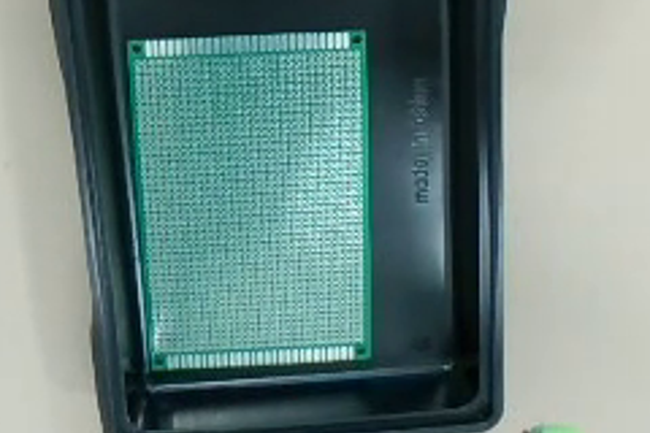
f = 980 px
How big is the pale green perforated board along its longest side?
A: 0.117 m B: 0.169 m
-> A
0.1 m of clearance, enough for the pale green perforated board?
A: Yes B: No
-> A
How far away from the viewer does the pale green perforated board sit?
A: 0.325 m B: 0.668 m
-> A
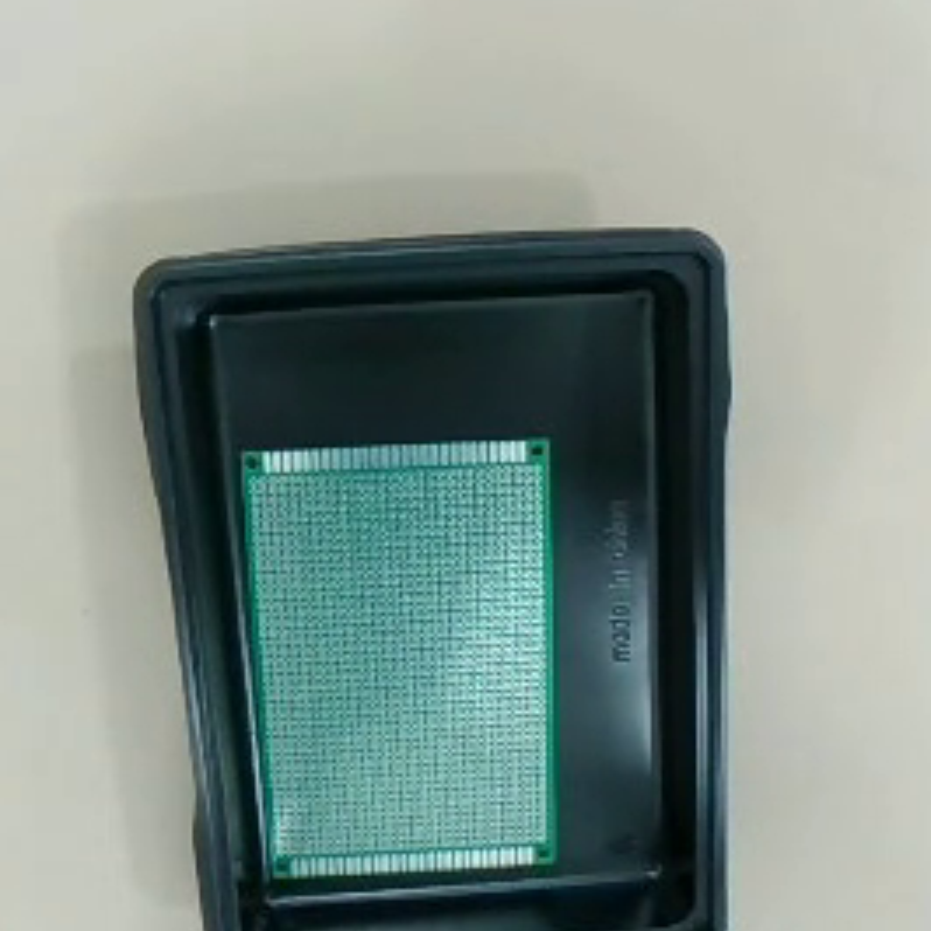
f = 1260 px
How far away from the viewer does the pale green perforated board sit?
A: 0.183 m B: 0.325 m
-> B
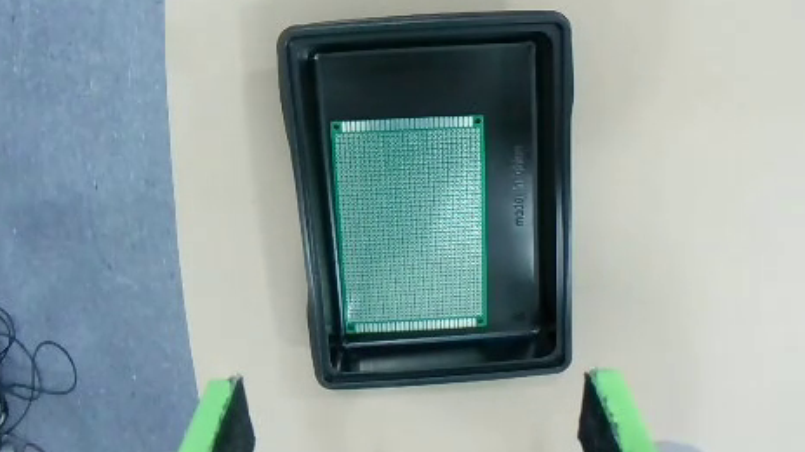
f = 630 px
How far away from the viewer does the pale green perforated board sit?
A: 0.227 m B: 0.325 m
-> B
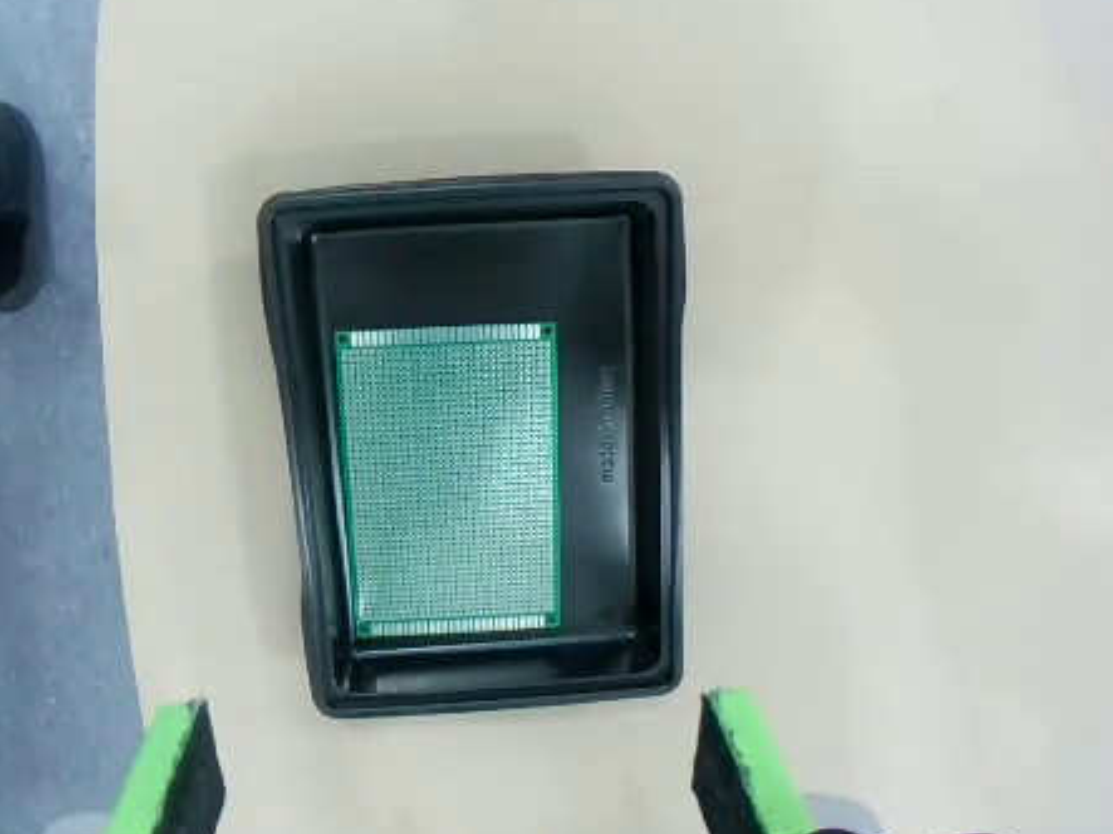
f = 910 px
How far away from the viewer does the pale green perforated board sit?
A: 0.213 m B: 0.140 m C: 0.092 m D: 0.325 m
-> D
